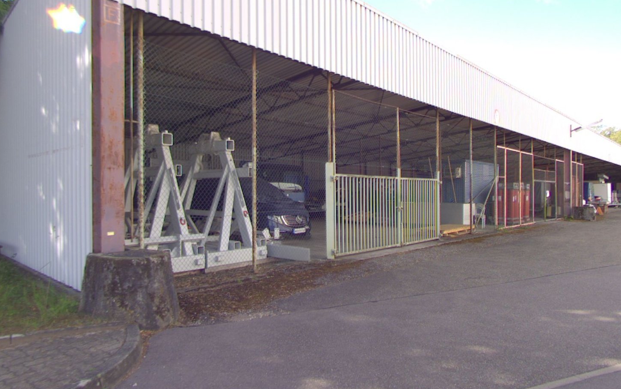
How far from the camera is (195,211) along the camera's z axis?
9935mm

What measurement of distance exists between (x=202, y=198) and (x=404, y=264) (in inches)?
233

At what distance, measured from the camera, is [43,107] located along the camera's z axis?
7091 mm

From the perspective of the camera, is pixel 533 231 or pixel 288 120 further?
pixel 288 120

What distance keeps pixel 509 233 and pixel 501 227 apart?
1486 mm

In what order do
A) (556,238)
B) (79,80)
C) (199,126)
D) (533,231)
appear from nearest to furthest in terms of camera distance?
(79,80), (556,238), (533,231), (199,126)

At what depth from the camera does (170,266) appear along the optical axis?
6.97 meters

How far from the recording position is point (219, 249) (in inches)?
309

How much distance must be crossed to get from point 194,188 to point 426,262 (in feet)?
18.4

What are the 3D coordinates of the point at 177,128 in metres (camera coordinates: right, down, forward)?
(-6.37, -3.05, 20.09)

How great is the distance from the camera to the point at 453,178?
18.4 meters

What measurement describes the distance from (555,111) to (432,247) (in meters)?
14.9

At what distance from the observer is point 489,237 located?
14.0 meters

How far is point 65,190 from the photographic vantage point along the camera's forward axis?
637 centimetres

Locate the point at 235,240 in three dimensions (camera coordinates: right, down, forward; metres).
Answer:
(-1.58, 0.94, 8.80)

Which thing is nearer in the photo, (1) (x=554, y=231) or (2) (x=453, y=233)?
(2) (x=453, y=233)

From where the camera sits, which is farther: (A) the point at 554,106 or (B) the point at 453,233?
(A) the point at 554,106

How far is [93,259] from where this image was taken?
15.9 feet

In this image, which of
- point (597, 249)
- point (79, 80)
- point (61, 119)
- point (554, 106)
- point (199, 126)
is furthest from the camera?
point (554, 106)

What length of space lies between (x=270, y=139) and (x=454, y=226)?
43.9 ft

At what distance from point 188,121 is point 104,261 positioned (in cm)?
1411

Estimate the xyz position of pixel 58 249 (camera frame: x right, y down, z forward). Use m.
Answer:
(-4.05, 0.85, 6.62)

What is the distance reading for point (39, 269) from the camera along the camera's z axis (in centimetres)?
731
